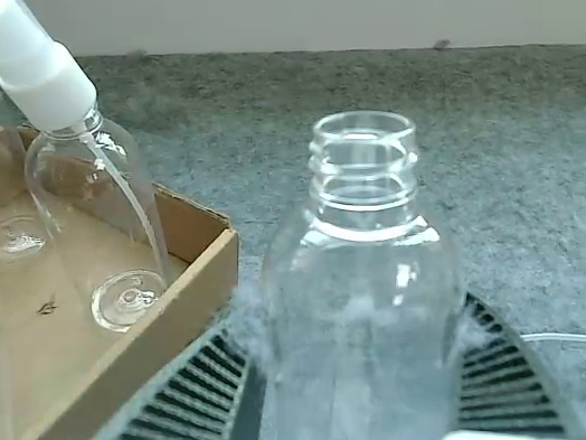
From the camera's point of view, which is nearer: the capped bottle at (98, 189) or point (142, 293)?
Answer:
capped bottle at (98, 189)
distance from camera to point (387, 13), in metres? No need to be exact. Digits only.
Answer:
0.43
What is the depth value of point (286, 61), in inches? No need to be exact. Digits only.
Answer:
17
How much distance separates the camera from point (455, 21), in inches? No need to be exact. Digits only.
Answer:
18
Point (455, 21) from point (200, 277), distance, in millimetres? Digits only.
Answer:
361
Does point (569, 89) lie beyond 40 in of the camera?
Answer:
No.
